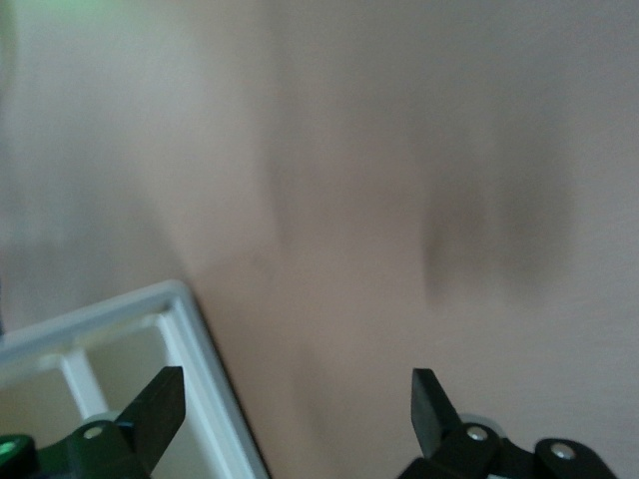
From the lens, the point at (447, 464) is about 9 cm away.
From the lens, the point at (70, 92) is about 34 cm away.
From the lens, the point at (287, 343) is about 26 cm away.
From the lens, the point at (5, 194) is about 47 cm away.
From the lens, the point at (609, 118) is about 14 cm away.
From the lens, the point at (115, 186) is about 33 cm away.
